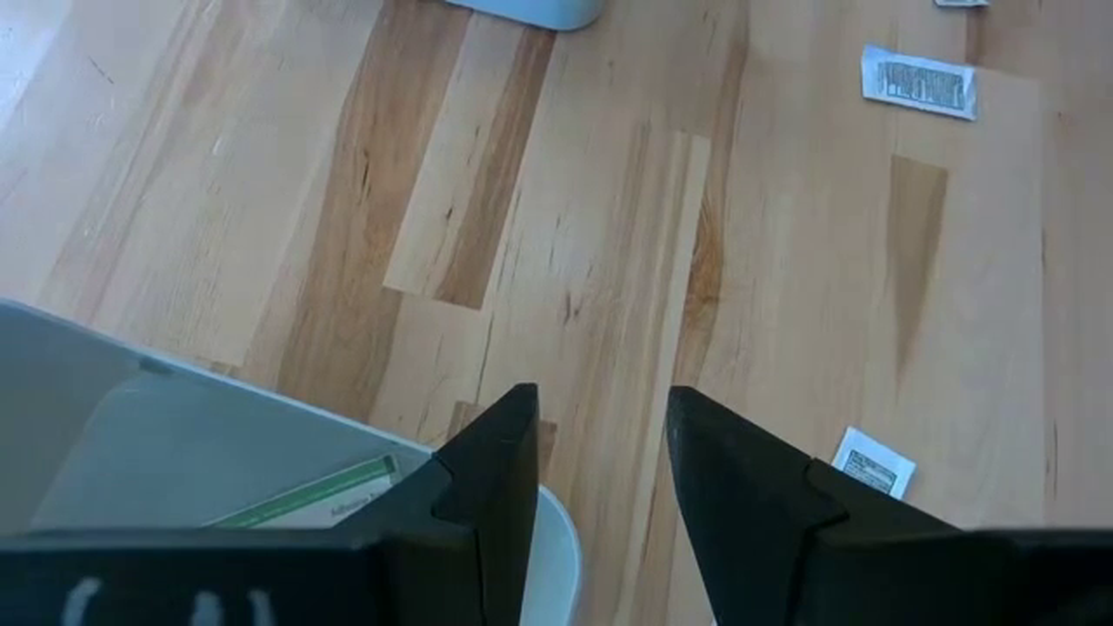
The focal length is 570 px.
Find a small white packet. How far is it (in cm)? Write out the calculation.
Pixel: (910, 80)
Opposite edges: (861, 70), (976, 95)
Size in pixels = √((976 - 861)² + (95 - 70)²) = 118 px
True size ≈ 6.6 cm
Depth = focal length × true size / size in pixels = 570 × 6.6 / 118 = 31.9 cm
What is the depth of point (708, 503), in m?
0.086
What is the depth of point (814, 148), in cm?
28.4
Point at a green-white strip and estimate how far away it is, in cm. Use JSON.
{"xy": [376, 468], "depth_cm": 22.1}
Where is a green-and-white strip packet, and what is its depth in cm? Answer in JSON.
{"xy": [315, 505], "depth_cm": 21.8}
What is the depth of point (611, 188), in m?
0.268
